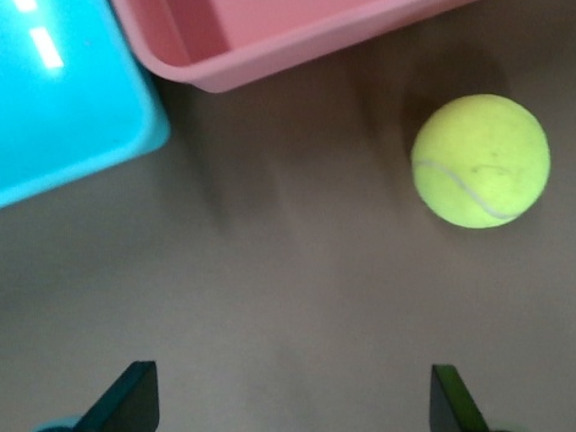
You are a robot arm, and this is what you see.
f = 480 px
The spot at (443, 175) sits 21.5 cm from the camera.
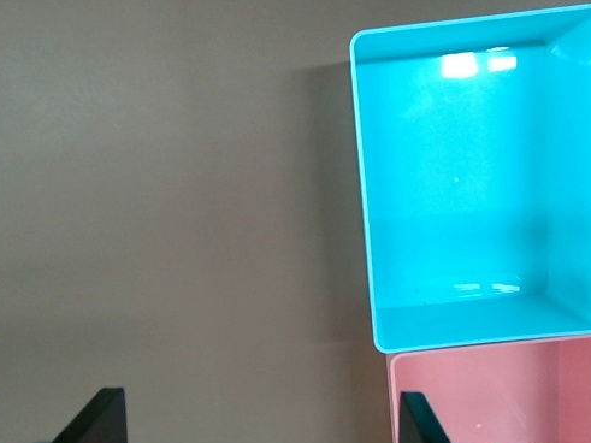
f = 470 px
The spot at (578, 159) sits 49.0 cm from the camera.
